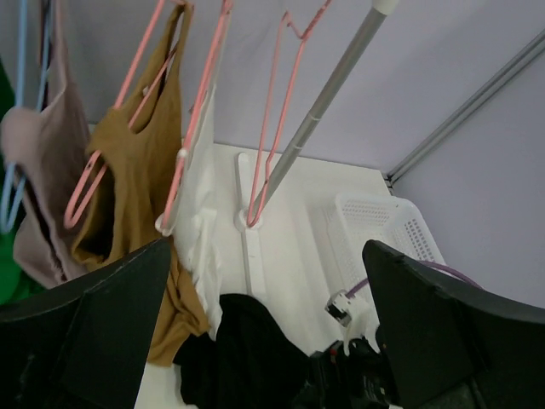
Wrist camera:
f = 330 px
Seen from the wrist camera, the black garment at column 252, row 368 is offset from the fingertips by 3 cm left.
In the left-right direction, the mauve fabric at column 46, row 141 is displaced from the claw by 19 cm left.
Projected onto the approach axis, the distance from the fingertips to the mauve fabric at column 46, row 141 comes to 14 cm.
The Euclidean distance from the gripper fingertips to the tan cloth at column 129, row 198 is 27 cm.
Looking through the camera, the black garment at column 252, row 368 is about 52 cm away.
